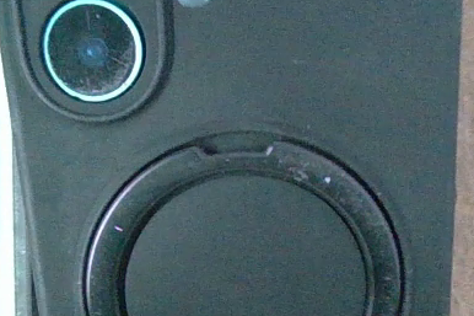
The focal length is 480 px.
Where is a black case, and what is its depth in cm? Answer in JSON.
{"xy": [297, 96], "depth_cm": 7.8}
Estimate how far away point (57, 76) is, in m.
0.077
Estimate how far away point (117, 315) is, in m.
0.084
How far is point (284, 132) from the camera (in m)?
0.079
